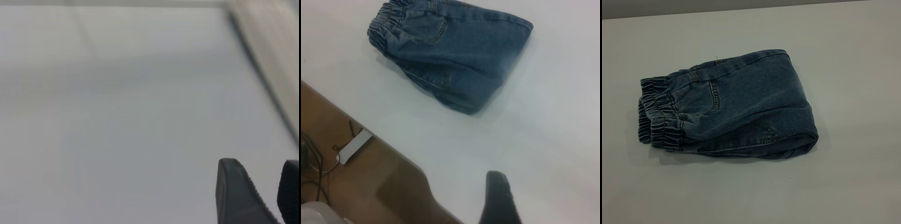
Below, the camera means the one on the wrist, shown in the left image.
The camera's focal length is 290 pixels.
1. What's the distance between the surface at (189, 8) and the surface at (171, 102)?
0.277 m.
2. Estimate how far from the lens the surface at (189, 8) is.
0.706 m.
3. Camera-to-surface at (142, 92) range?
0.565 m.
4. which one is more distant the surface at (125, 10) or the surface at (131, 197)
The surface at (125, 10).
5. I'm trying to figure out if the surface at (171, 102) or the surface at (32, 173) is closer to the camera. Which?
The surface at (32, 173).
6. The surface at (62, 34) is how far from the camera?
0.568 m.
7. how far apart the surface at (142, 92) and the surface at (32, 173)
0.245 m.
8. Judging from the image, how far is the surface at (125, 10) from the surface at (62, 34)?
0.159 m.
